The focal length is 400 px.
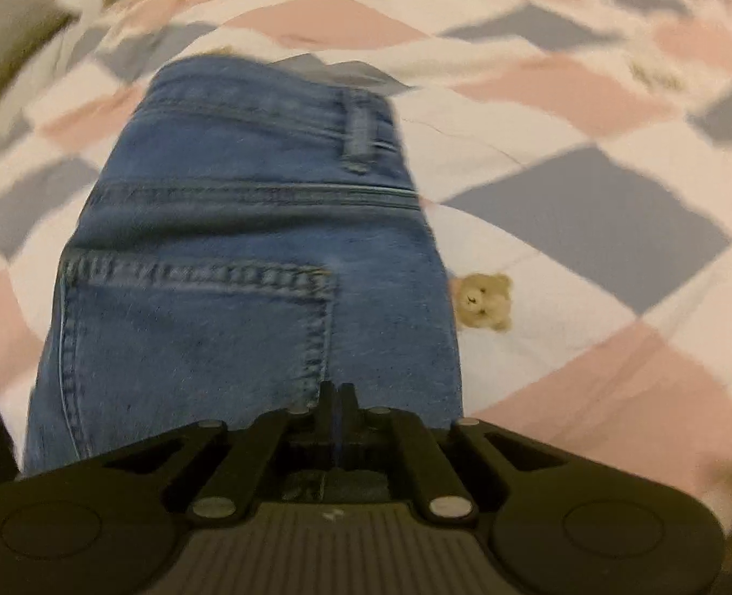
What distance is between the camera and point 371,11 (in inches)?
13.81

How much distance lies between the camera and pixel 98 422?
0.14m

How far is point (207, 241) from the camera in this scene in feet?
0.56

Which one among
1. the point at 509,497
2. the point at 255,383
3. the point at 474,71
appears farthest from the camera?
the point at 474,71

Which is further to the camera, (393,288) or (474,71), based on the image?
(474,71)

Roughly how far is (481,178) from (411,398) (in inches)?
5.99

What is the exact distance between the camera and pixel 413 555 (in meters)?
0.05

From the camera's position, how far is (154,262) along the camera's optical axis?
0.16 meters

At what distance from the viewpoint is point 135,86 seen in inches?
13.98

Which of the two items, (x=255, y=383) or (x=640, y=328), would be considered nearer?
(x=255, y=383)

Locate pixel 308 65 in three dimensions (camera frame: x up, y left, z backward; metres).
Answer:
(0.210, 0.049, -0.317)

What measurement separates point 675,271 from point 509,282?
123 mm

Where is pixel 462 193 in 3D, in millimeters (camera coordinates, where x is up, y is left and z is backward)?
(63, -60, -236)

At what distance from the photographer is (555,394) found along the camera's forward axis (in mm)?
186

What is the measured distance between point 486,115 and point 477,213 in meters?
0.10

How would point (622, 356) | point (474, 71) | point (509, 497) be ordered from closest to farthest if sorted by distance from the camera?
1. point (509, 497)
2. point (622, 356)
3. point (474, 71)

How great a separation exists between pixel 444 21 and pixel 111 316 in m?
0.40

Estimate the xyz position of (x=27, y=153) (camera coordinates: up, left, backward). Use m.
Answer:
(0.176, 0.402, -0.331)

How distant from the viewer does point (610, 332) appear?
0.19 meters

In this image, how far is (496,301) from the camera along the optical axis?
206 millimetres

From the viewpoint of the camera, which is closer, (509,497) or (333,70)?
(509,497)

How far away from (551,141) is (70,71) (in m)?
0.65

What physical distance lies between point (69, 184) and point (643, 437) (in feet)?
1.51
